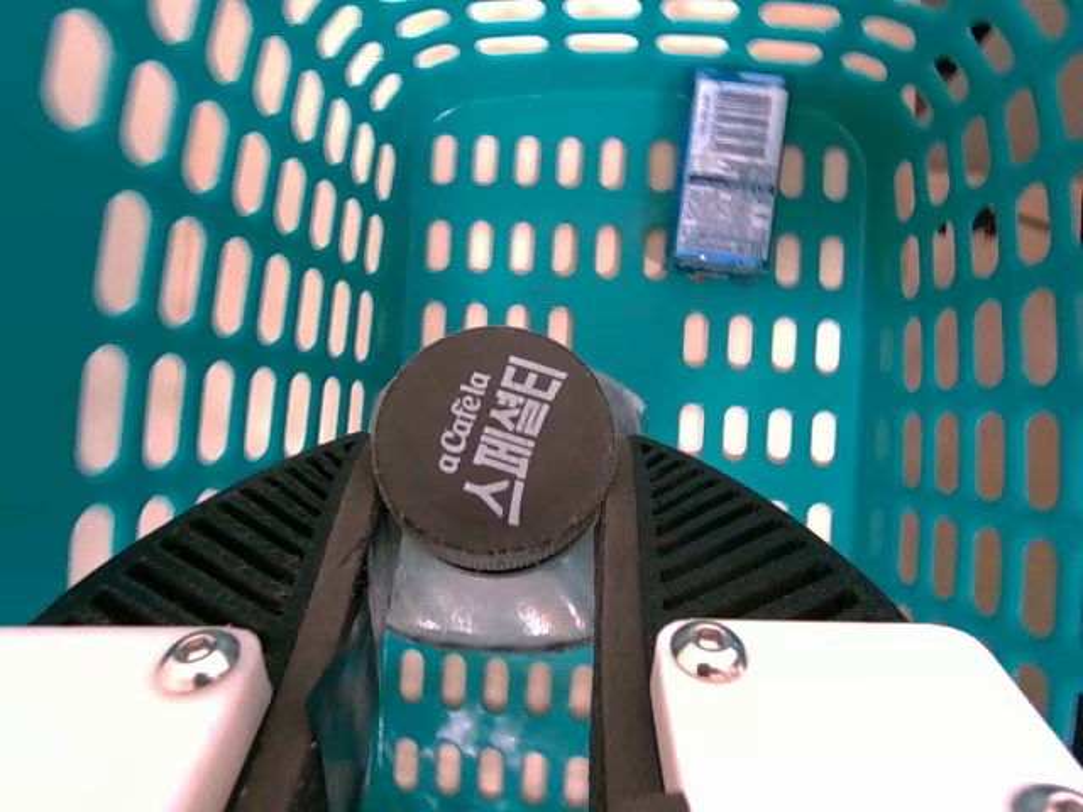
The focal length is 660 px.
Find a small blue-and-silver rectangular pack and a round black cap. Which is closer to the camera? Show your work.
Small blue-and-silver rectangular pack: pixel (730, 173), depth ≈ 24.9 cm
Round black cap: pixel (491, 444), depth ≈ 10.6 cm
Compare the depths: 10.6 < 24.9
Closer to the camera: round black cap
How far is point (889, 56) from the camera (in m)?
0.231
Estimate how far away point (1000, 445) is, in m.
0.194
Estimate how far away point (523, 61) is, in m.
0.258
